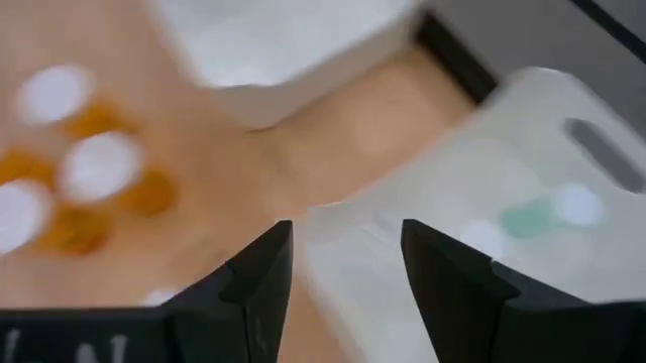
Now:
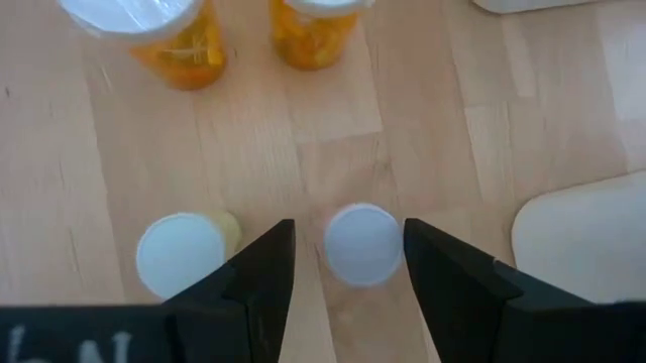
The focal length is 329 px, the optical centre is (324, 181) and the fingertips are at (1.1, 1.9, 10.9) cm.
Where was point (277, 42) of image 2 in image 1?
[131, 207]
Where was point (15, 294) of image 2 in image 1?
out of view
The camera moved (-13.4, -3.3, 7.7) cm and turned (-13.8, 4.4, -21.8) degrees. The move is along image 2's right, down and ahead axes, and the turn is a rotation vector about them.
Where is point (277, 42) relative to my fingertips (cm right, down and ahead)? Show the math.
In image 1: (131, 207)
Lens distortion: small
Without the rotation = (131, 207) rotated by (13.8, -4.4, 21.8) degrees = (108, 42)
Disparity in x = 108 - 277 = -169 px
Pixels from centre = 108 - 324 = -216 px
Depth = (focal length · move right - pixels from centre · move ahead) / disparity = (329 · (-13.4) - (-216) · 7.7) / (-169) = (-4408.6 - (-1663.2)) / (-169) = -2745.4 / (-169) = 16.2 cm
Right of the camera = (x - centre x) · depth / focal length = (277 - 324) · 16.2 / 329 = -2.3 cm
Down from the camera = (y - centre y) · depth / focal length = (42 - 181) · 16.2 / 329 = -6.8 cm
Offset = (right, down, depth) - fingertips = (-2.3, -6.8, 16.2) - (1.1, 1.9, 10.9) = (-3.4, -8.7, 5.3) cm
Between the fingers? no
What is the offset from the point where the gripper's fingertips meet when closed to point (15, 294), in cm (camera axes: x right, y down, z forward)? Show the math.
In image 1: out of view, so can't triangulate
Depth by eye ≈ 14.6 cm
Right of the camera ≈ -13.9 cm
Down from the camera ≈ 5.1 cm
Offset = (right, down, depth) - fingertips = (-13.9, 5.1, 14.6) - (1.1, 1.9, 10.9) = (-15.0, 3.2, 3.7) cm
Between the fingers? no
